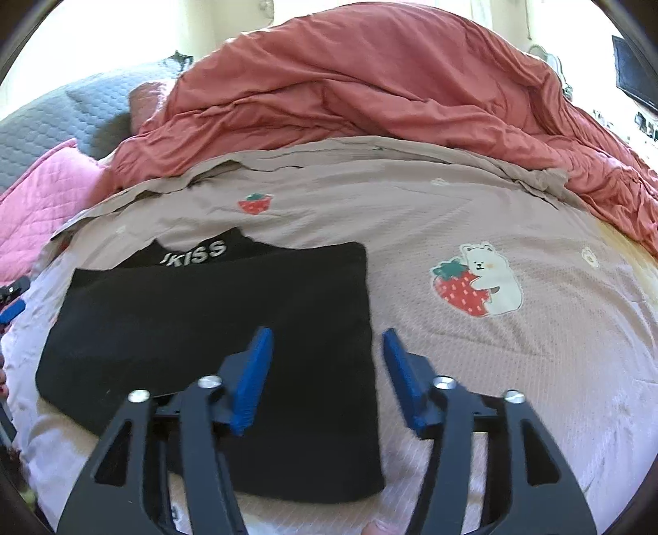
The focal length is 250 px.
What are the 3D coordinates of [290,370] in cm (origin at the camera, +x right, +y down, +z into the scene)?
(-2.5, 6.9, 16.4)

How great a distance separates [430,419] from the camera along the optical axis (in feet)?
0.211

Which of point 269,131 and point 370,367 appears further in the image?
point 269,131

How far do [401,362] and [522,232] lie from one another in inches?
10.79

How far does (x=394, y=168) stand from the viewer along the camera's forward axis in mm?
364

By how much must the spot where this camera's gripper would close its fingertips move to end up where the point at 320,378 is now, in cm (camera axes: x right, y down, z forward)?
(-0.5, 3.5, 2.7)

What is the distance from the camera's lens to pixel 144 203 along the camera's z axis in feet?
1.414

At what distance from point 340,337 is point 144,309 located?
0.669 ft

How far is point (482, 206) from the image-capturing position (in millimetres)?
295

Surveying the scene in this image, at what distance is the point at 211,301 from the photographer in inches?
8.61

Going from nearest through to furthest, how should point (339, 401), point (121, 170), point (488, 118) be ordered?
point (339, 401), point (488, 118), point (121, 170)

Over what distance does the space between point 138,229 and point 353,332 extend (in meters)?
0.420

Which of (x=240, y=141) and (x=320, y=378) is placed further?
(x=240, y=141)

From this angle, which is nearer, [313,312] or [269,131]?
[313,312]

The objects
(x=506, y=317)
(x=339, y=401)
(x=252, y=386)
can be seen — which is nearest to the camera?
(x=252, y=386)

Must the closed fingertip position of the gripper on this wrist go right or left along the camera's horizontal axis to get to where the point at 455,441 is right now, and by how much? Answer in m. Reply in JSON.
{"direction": "right", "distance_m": 0.033}

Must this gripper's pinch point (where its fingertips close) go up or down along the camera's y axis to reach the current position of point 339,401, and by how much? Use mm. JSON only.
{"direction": "down", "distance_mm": 45}

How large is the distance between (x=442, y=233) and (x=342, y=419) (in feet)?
0.725

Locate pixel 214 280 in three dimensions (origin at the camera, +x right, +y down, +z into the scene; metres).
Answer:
(-0.114, 0.010, 0.238)

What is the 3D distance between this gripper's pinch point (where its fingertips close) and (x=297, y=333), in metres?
0.062

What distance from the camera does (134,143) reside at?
0.468 metres

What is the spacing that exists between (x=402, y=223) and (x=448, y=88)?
1.267ft

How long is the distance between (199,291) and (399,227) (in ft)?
0.750

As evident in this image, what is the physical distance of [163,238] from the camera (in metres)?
0.323

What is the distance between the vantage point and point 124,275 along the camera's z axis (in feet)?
0.806

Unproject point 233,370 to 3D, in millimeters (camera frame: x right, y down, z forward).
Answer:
(-35, 37, 84)

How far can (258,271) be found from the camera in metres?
0.235
